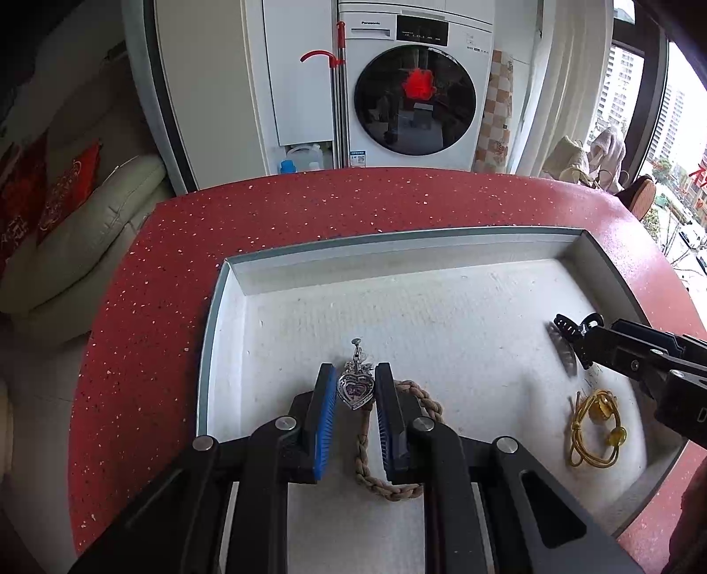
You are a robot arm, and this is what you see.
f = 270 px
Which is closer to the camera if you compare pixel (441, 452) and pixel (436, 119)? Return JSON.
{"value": "pixel (441, 452)"}
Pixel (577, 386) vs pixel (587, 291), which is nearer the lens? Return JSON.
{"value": "pixel (577, 386)"}
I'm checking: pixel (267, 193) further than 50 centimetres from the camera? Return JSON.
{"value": false}
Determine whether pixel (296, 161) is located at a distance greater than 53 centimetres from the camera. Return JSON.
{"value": true}
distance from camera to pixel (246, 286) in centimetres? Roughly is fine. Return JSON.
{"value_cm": 17}
